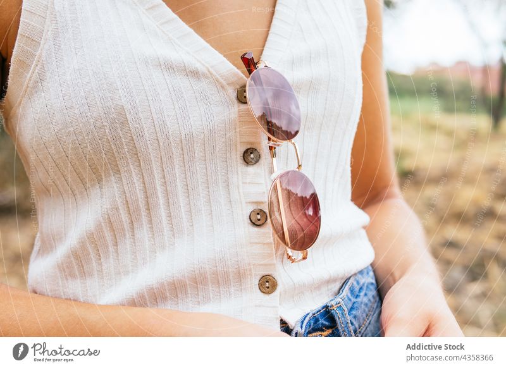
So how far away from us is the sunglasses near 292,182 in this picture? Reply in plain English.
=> The range from the camera to the sunglasses near 292,182 is 46.7 cm.
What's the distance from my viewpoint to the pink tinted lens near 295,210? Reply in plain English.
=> The distance from the camera to the pink tinted lens near 295,210 is 46.5 cm.
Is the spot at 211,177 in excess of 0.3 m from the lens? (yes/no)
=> yes
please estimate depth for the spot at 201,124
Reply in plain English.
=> The spot at 201,124 has a depth from the camera of 46.3 cm.
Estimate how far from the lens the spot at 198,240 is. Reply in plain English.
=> From the lens, the spot at 198,240 is about 46.8 cm away.
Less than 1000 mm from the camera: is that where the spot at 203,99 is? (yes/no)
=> yes
